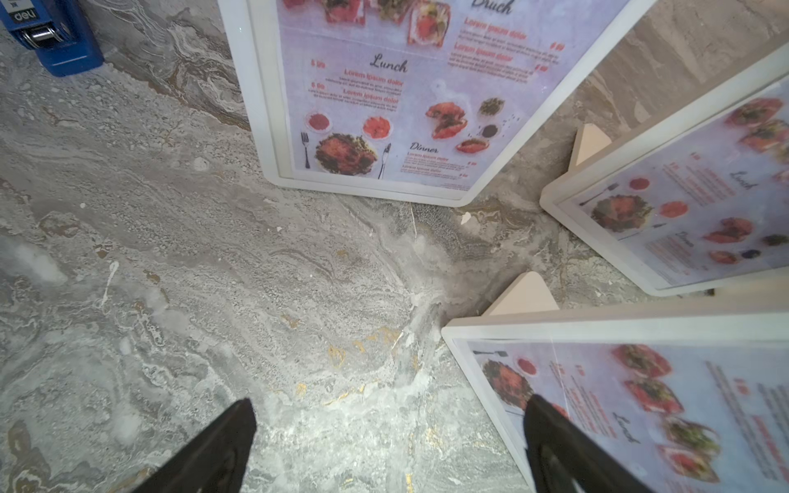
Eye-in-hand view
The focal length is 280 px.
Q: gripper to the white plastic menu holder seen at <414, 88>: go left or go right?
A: Pretty sure it's right.
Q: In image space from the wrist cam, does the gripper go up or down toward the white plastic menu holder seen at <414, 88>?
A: I'd say up.
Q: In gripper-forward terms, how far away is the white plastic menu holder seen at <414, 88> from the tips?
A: 9.6 cm more.
